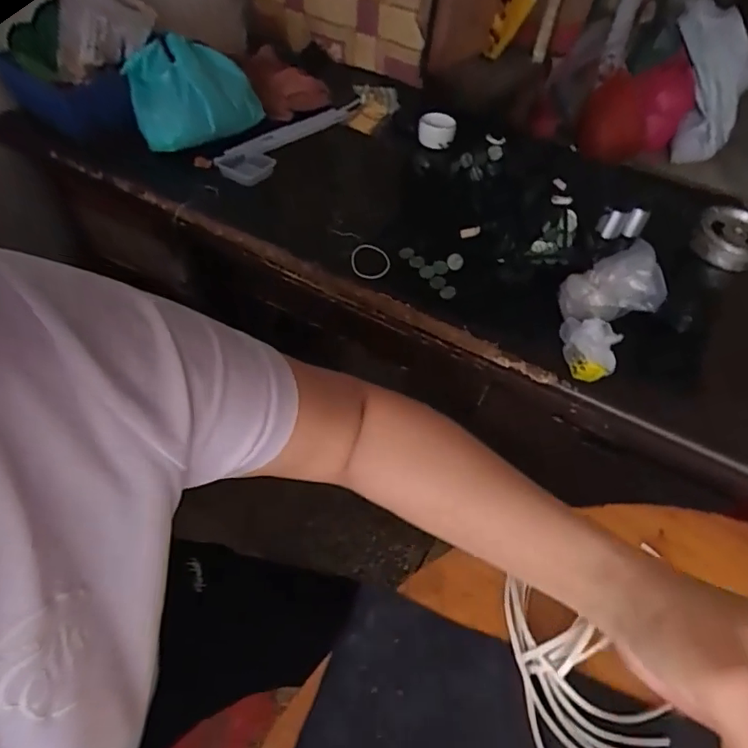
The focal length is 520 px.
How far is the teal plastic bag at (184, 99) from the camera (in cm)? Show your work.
Edge pixels: (133, 113), (248, 78)
Real size ≈ 20.3 cm
Apparent size = √((248 - 133)² + (113 - 78)²) = 120 px
Distance = focal length × real size / apparent size = 520 × 20.3 / 120 = 88.0 cm
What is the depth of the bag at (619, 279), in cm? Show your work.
Edge pixels: (559, 307), (662, 272)
Real size ≈ 15.5 cm
Apparent size = √((662 - 559)² + (307 - 272)²) = 109 px
Distance = focal length × real size / apparent size = 520 × 15.5 / 109 = 73.9 cm
